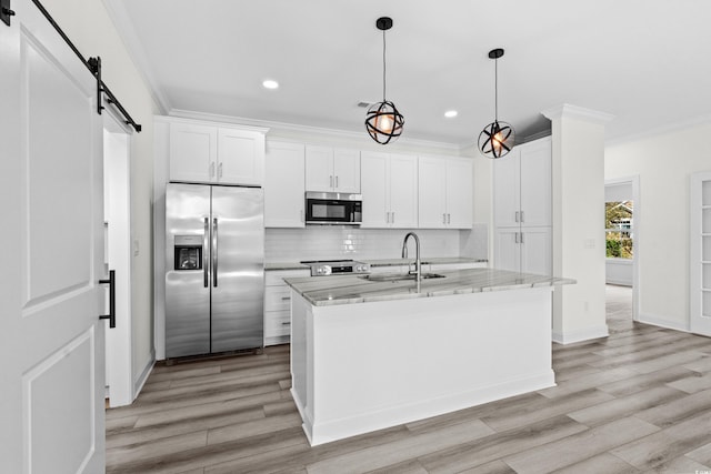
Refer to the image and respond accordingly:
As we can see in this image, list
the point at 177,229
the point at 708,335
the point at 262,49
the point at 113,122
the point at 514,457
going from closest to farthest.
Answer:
the point at 514,457
the point at 113,122
the point at 262,49
the point at 177,229
the point at 708,335

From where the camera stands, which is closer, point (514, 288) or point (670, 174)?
point (514, 288)

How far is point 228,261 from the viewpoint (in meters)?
3.59

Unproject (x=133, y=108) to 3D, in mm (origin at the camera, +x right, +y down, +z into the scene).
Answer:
(-1831, -1065, 2889)

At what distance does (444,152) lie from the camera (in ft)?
18.7

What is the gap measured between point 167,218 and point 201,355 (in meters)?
1.44

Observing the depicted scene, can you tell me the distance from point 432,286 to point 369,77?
210 centimetres

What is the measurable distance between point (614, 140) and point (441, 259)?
315cm

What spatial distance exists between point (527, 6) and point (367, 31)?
1.06 m

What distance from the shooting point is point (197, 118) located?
13.8 feet

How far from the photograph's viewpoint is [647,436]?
7.17ft

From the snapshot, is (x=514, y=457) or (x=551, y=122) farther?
(x=551, y=122)

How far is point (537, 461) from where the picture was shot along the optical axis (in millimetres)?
1950

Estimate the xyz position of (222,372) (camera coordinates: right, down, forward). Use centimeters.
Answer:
(-124, 126, 326)

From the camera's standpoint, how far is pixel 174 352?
11.3ft

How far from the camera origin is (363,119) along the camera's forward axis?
441cm

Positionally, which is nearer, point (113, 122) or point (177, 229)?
point (113, 122)

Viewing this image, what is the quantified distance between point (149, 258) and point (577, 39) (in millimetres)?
4107

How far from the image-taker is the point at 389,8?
2291 millimetres

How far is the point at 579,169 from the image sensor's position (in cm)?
415

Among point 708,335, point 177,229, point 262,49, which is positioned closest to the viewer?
point 262,49

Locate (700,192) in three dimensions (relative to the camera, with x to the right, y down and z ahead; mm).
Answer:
(4323, -557, 4383)

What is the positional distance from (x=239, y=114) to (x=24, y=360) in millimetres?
3687
